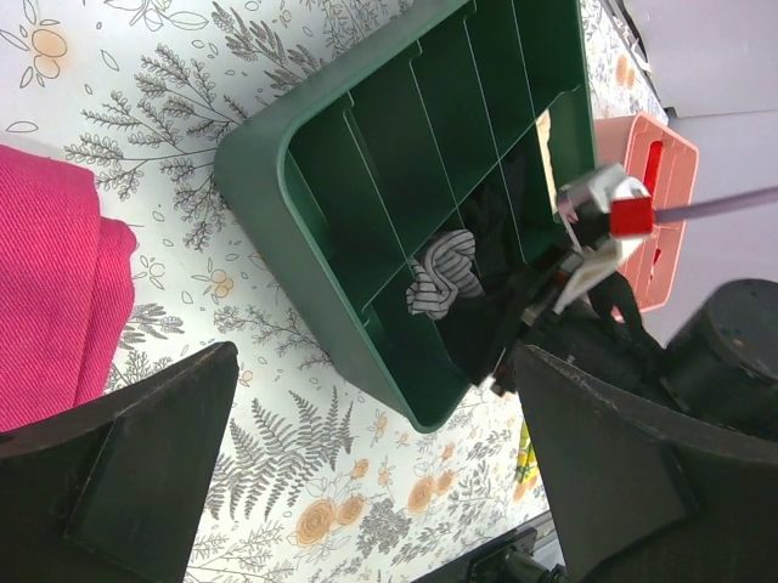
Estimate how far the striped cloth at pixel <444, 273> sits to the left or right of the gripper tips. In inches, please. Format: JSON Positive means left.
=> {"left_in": -1.7}
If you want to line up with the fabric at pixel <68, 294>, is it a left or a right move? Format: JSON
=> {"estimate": "left"}
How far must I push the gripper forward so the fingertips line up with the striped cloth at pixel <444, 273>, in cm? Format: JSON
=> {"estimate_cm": 13.7}
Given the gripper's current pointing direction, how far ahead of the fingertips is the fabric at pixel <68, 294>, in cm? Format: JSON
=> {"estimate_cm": 4.1}
